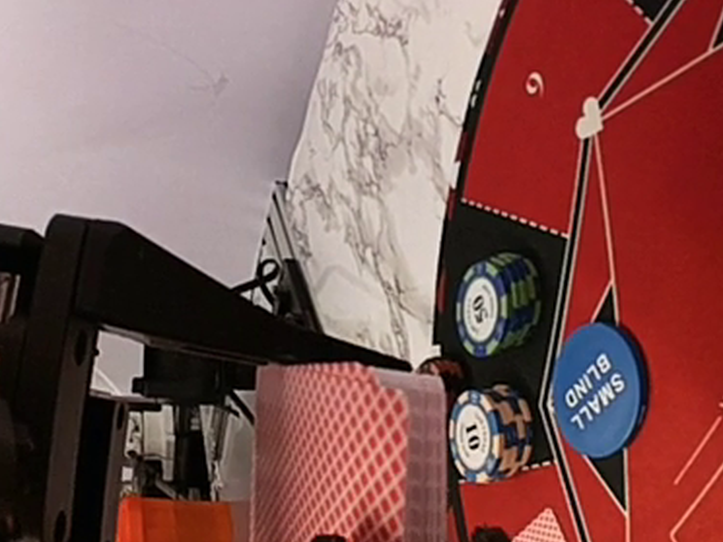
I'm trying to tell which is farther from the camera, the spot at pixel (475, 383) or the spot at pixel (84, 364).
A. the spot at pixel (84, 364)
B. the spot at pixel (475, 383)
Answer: B
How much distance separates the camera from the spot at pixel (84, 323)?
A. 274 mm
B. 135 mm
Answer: B
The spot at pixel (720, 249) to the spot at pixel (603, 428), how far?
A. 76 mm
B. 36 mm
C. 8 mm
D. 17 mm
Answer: A
